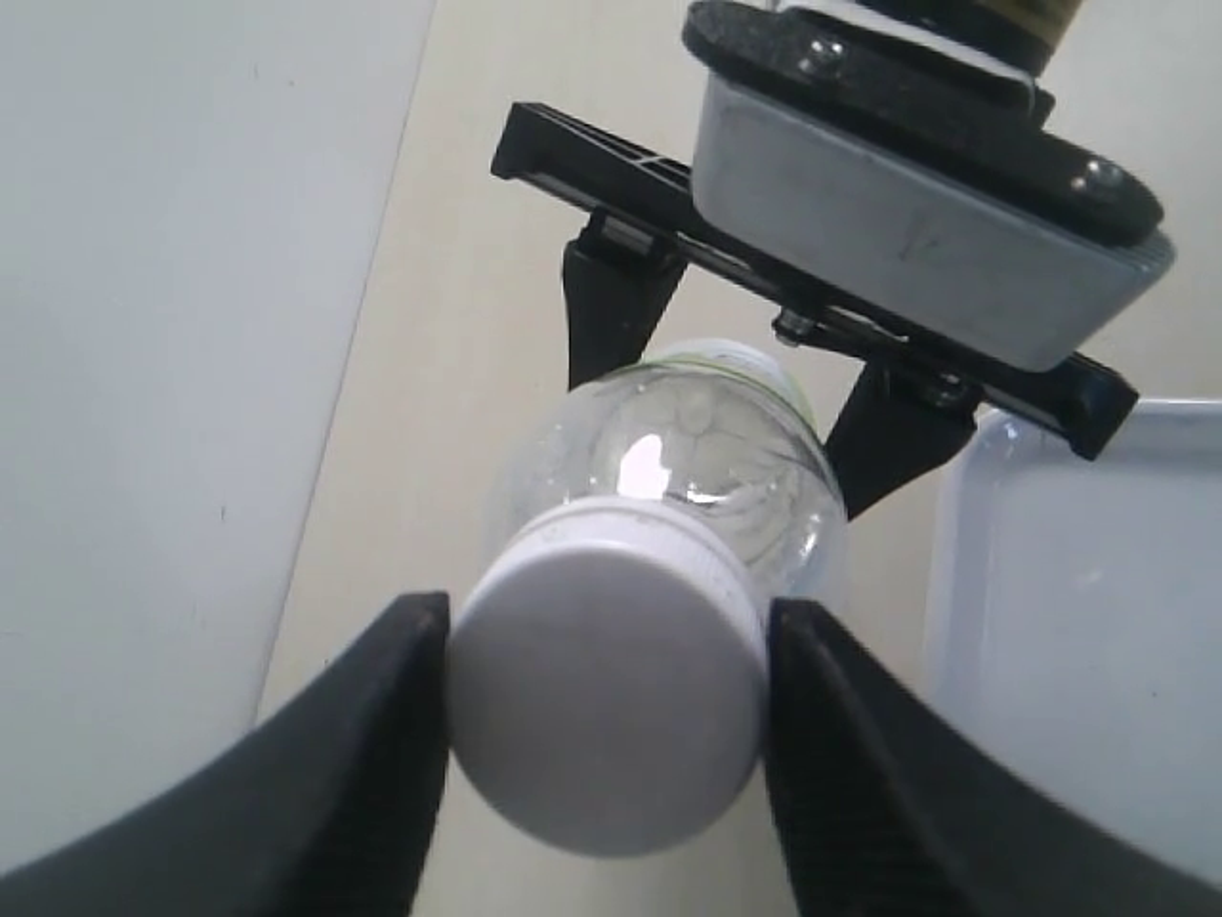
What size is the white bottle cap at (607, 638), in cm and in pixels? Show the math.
True span: about 4.0 cm
Edges: (607, 497), (607, 854)
Span in pixels = 854 - 497 = 357 px
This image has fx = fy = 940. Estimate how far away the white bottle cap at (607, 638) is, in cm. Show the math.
Depth = focal length * true span / span in pixels = 940 * 4.0 / 357 = 10.5 cm
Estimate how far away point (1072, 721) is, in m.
0.273
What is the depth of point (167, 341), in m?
0.357
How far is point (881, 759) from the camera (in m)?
0.080
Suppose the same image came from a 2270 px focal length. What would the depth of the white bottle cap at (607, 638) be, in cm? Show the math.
Depth = focal length * true span / span in pixels = 2270 * 4.0 / 357 = 25.4 cm
